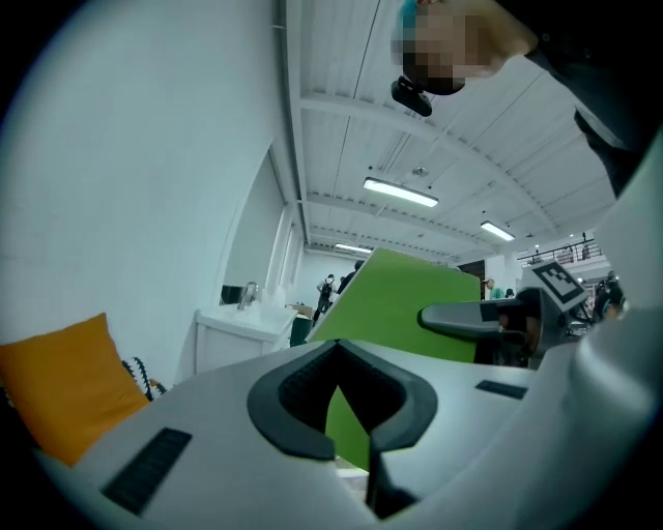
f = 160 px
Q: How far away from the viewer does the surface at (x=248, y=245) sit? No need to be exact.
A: around 1.6 m
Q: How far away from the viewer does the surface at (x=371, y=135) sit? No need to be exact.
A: around 1.6 m
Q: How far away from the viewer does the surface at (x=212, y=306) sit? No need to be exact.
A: around 0.8 m
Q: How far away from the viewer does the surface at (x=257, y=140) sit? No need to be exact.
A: around 1.0 m
